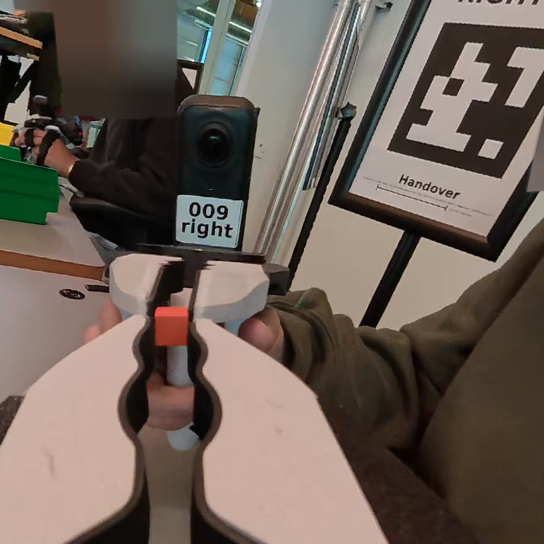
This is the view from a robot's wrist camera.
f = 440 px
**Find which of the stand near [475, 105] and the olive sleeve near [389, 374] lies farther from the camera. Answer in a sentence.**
Of the pair the stand near [475, 105] and the olive sleeve near [389, 374], the one farther out is the stand.

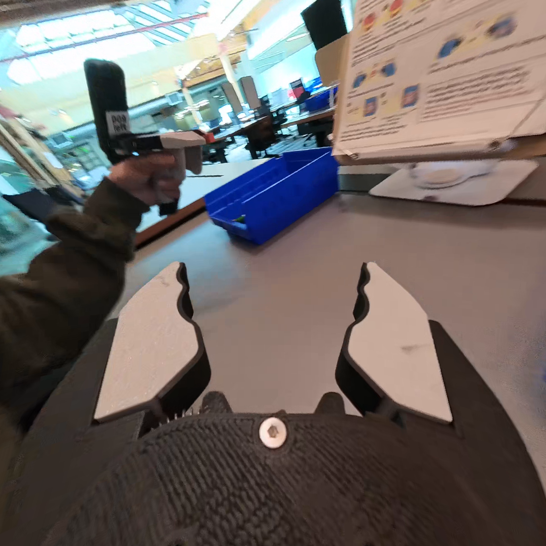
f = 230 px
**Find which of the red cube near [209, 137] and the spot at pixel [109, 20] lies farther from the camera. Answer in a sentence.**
Of the pair the red cube near [209, 137] and the spot at pixel [109, 20], the one farther out is the spot at pixel [109, 20].

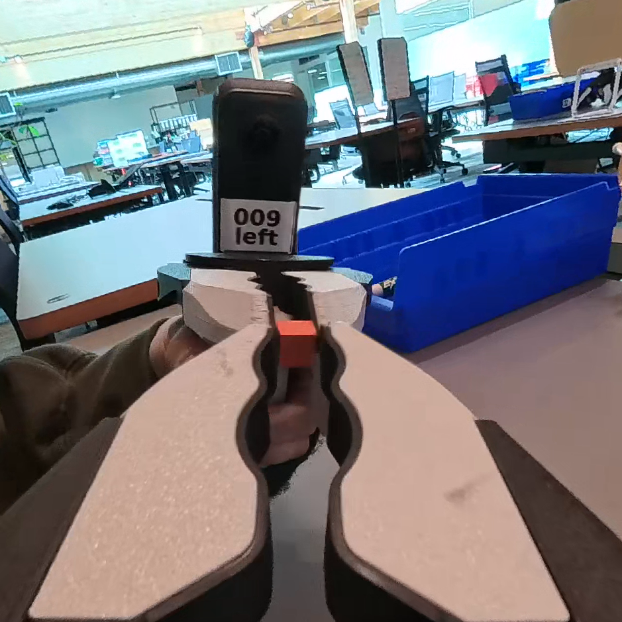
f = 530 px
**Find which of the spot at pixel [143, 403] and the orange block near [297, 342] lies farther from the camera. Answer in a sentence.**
Of the pair the spot at pixel [143, 403] and the orange block near [297, 342], the one farther out is the orange block near [297, 342].

